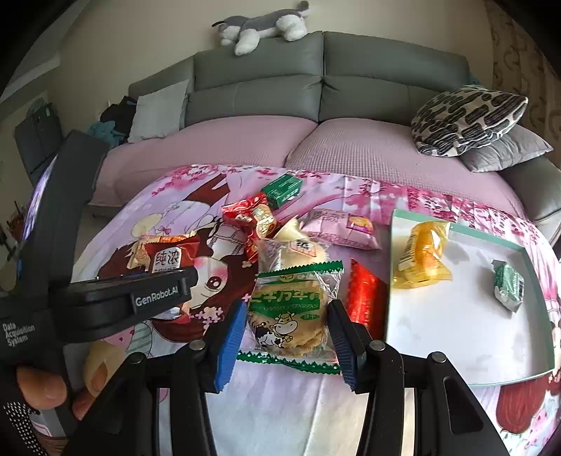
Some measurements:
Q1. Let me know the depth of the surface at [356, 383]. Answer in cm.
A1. 6.4

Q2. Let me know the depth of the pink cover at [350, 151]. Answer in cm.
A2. 48.2

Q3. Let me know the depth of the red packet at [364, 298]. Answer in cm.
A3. 19.0

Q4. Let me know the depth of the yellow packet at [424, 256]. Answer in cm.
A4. 19.1

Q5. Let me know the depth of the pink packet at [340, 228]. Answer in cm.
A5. 25.7

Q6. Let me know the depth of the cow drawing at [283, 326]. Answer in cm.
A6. 11.2

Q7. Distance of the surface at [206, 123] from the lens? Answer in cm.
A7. 87.8

